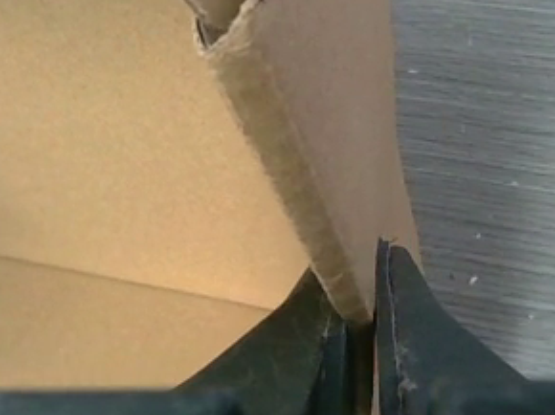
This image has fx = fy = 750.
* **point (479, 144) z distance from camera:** 11.7 inches
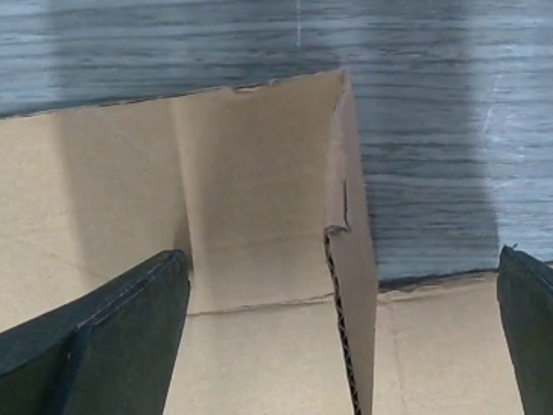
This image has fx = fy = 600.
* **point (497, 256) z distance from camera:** 6.1 inches
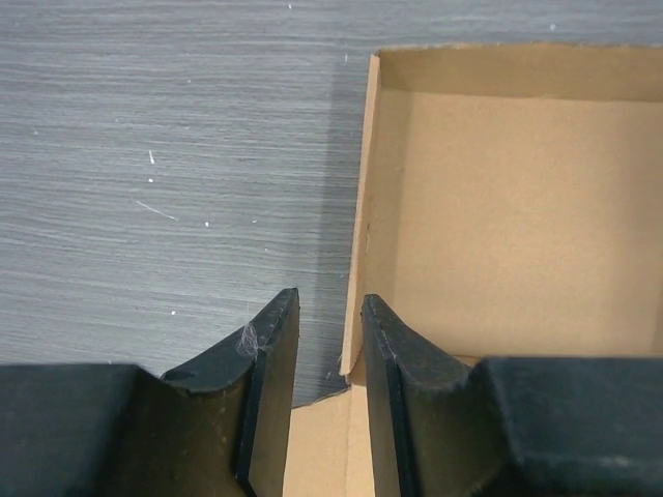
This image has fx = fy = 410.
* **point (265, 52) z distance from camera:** 11.4 inches
